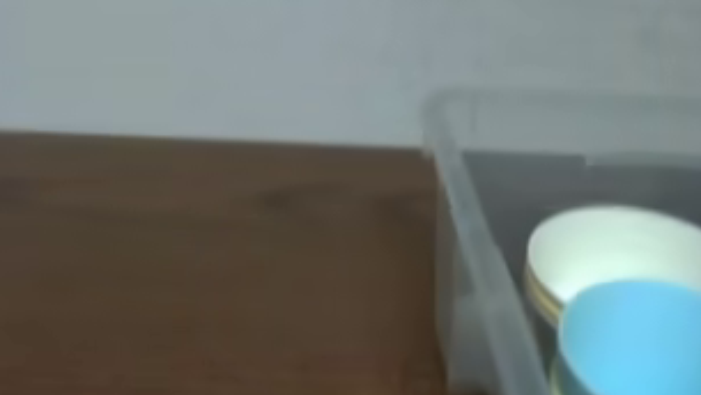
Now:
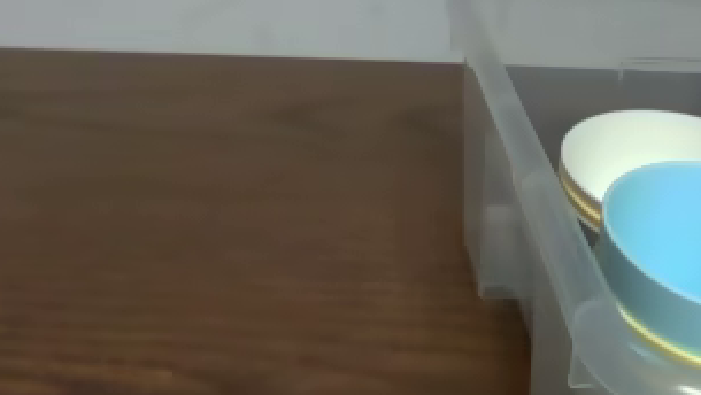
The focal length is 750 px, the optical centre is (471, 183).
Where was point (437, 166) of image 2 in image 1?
[412, 254]
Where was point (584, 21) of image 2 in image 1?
[551, 125]
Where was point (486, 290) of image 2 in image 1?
[454, 384]
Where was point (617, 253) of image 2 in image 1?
[570, 374]
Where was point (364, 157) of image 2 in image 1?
[341, 245]
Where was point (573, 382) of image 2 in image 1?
out of view
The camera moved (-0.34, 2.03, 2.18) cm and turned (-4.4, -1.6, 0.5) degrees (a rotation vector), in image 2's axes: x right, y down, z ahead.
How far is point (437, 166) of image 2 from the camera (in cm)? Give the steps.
Same point in image 1: (412, 254)
Lens distortion: small
Corrected for the turn = (412, 254) rotated by (4.4, 1.6, -0.5) degrees = (434, 197)
Parallax in y = 197 - 166 = 31 px
Pixels from centre = 197 - 183 = 14 px
Depth = (focal length × move down - pixels from centre × move ahead) / parallax = (750 × 2.03 - 14 × 2.18) / 31 = (1522.5 - 30.52) / 31 = 1491.98 / 31 = 48.1 cm
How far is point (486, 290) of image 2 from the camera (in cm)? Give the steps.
Same point in image 1: (454, 384)
Lens distortion: small
Corrected for the turn = (454, 384) rotated by (4.4, 1.6, -0.5) degrees = (477, 323)
Parallax in y = 323 - 290 = 33 px
Pixels from centre = 323 - 183 = 140 px
Depth = (focal length × move down - pixels from centre × move ahead) / parallax = (750 × 2.03 - 140 × 2.18) / 33 = (1522.5 - 305.2) / 33 = 1217.3 / 33 = 36.9 cm
